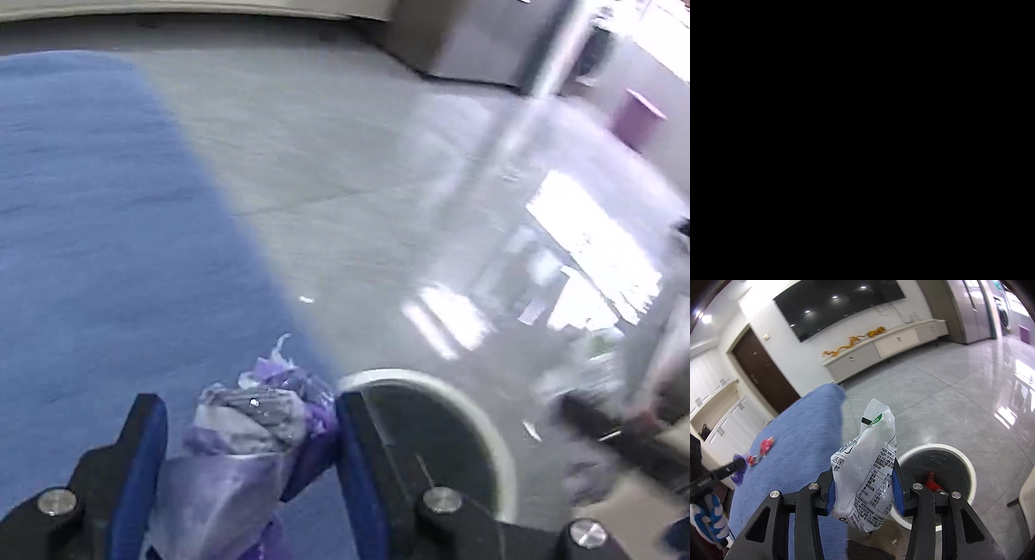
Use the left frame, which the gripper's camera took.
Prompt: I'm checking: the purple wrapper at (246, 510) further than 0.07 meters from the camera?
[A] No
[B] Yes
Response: B

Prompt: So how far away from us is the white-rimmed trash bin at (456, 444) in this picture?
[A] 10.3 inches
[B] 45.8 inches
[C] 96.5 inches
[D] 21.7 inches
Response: D

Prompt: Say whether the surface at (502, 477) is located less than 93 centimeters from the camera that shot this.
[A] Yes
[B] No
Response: A

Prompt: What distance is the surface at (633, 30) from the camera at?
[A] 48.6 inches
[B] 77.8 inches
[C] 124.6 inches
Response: C

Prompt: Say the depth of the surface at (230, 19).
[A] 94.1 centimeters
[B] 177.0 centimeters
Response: B

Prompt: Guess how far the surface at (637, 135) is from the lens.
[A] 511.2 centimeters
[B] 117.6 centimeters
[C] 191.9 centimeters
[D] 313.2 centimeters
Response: D

